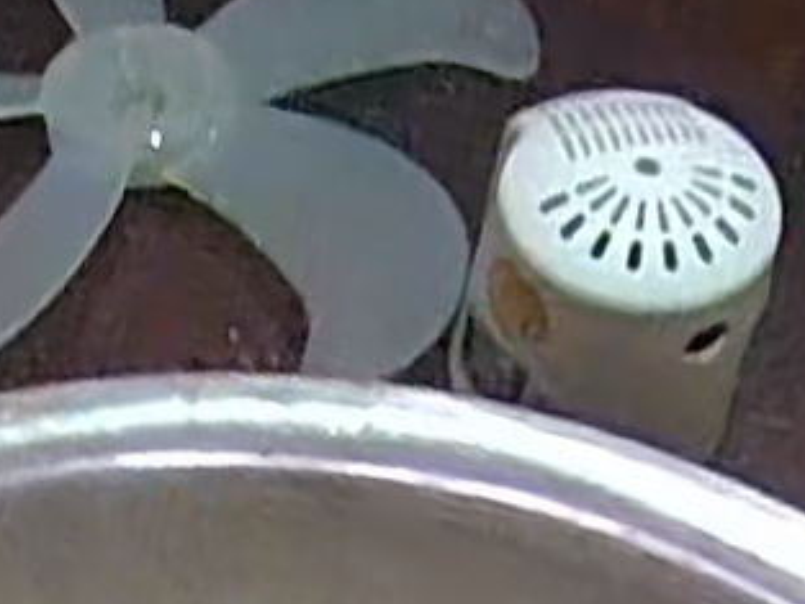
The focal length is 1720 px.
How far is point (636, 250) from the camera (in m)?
0.640
